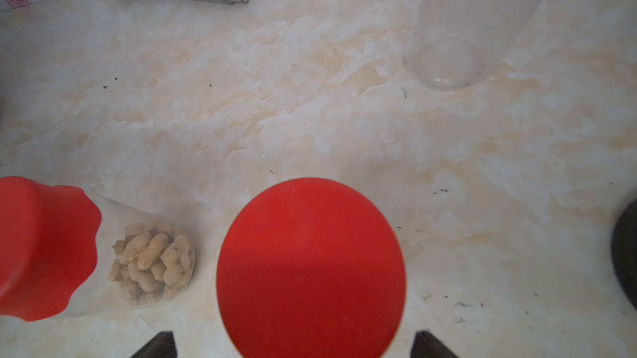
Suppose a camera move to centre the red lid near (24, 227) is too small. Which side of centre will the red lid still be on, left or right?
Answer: left
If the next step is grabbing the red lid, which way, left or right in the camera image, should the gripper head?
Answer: left
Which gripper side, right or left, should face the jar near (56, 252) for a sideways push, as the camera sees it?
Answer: left
